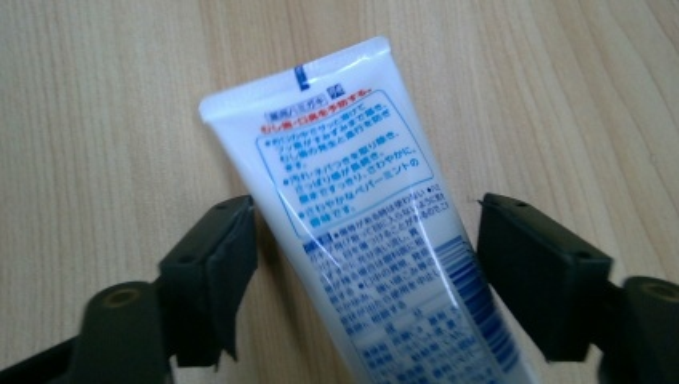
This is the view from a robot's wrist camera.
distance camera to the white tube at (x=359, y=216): 8.5cm
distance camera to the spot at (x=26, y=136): 10.4cm
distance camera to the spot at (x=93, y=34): 10.9cm
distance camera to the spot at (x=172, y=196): 10.9cm
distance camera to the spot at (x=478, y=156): 12.4cm
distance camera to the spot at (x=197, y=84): 11.2cm
